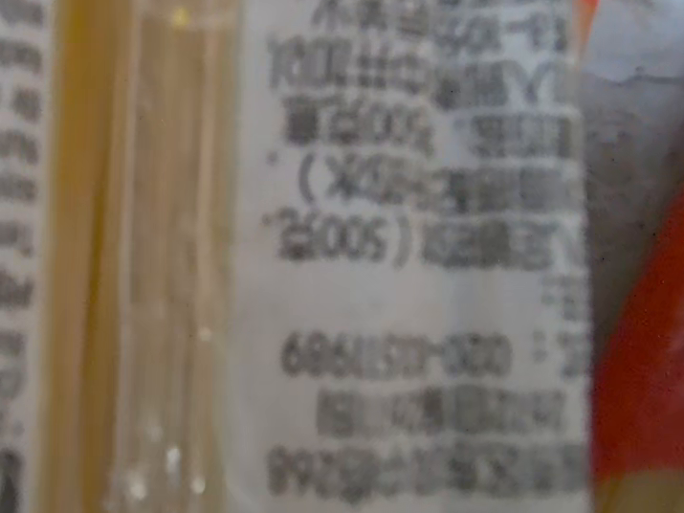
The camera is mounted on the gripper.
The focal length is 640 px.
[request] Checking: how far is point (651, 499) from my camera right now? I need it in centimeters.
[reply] about 12.6 centimetres
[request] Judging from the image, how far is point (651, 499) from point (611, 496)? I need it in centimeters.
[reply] about 0.6 centimetres
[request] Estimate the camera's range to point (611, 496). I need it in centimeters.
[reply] about 12.7 centimetres
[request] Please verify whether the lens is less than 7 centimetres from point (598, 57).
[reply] no
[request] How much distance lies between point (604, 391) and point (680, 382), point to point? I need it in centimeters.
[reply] about 1.3 centimetres
